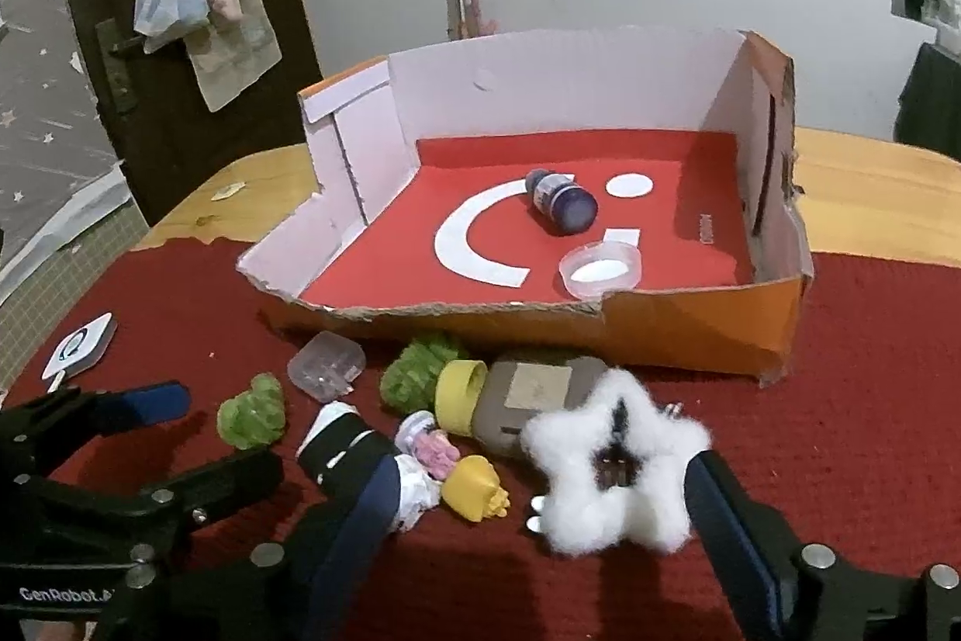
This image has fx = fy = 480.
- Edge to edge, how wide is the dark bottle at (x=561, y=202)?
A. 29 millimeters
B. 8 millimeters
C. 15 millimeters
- A
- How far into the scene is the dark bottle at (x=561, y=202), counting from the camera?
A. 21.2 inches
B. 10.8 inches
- B
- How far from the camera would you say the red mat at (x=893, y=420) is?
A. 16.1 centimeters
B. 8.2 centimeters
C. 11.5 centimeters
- A
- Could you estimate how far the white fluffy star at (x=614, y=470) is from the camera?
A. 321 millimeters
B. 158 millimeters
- B
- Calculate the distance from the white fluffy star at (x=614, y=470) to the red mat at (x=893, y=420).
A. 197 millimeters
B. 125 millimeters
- B
